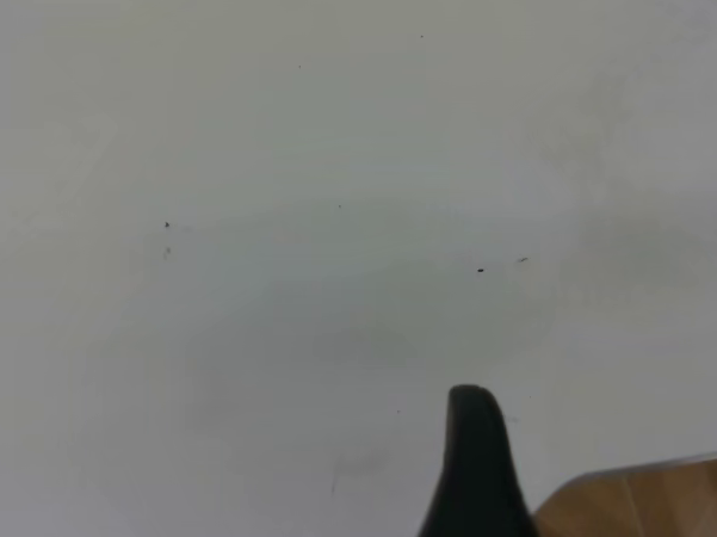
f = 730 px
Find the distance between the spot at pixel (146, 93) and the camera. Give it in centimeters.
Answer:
About 54.7 centimeters
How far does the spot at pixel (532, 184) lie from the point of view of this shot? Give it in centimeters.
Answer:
About 49.9 centimeters
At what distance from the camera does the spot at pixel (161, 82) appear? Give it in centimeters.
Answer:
About 55.1 centimeters
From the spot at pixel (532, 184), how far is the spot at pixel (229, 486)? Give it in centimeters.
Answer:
About 27.6 centimeters
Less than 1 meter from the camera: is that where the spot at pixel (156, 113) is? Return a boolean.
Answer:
True
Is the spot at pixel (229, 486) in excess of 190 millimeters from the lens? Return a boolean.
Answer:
True
